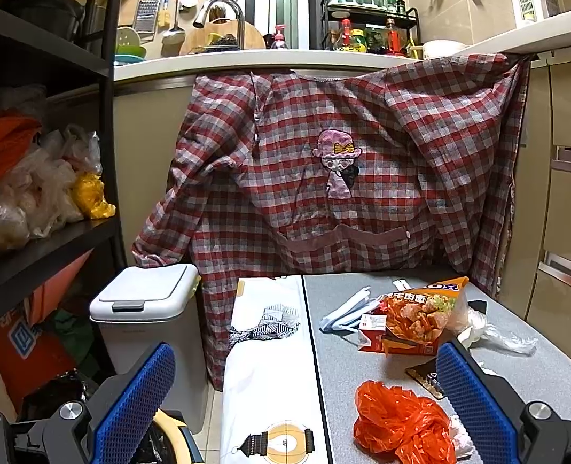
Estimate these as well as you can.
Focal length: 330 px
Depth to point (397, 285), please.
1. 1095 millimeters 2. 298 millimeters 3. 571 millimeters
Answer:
3. 571 millimeters
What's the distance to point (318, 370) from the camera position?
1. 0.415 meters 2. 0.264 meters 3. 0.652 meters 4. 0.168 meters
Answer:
1. 0.415 meters
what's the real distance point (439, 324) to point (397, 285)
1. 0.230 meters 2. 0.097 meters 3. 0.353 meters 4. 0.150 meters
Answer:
1. 0.230 meters
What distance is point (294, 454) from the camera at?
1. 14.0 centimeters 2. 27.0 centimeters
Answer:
2. 27.0 centimeters
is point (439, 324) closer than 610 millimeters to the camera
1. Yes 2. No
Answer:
1. Yes
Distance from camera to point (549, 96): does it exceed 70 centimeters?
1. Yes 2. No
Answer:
2. No
